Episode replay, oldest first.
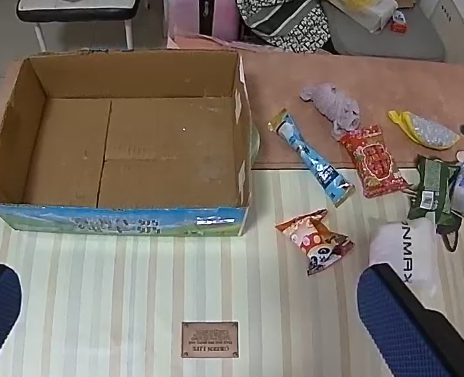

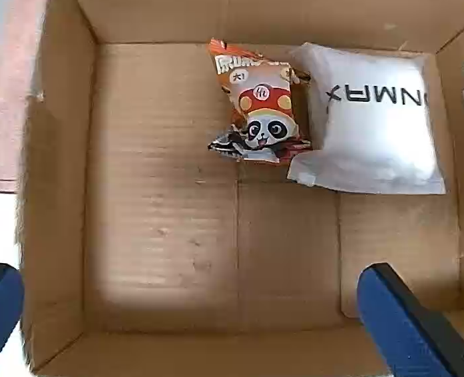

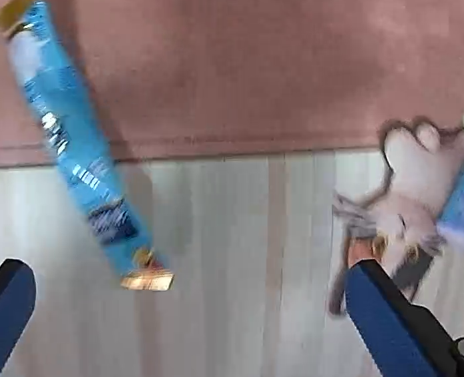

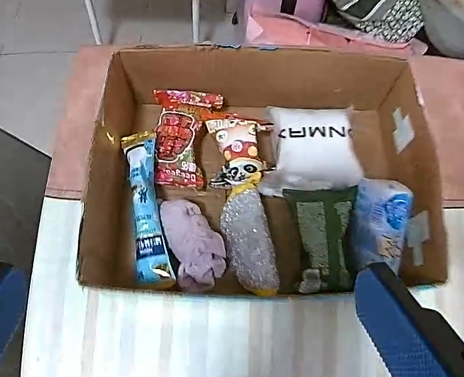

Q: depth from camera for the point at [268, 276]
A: 0.394 metres
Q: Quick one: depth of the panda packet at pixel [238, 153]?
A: 0.427 metres
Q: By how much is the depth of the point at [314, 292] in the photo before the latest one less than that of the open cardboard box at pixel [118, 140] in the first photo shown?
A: 0.333 metres
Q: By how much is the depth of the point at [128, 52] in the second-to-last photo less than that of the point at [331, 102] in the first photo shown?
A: 0.431 metres
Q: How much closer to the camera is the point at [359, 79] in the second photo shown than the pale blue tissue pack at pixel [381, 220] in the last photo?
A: 0.098 metres
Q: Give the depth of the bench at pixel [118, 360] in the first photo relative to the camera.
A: 0.482 metres
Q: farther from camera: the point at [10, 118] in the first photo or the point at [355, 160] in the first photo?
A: The point at [355, 160] in the first photo
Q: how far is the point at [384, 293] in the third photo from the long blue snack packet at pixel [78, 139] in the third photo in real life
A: 0.149 metres
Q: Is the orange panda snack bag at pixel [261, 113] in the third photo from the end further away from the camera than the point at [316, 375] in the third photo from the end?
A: Yes
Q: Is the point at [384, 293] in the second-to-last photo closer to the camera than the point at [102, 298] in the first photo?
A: Yes
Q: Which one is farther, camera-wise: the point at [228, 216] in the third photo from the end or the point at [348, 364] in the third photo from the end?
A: The point at [228, 216] in the third photo from the end
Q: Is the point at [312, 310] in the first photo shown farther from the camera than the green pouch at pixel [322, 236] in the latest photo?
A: Yes
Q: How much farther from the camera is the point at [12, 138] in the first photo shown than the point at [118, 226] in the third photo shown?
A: 0.316 metres
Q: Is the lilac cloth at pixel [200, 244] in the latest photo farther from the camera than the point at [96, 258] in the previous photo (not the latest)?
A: Yes
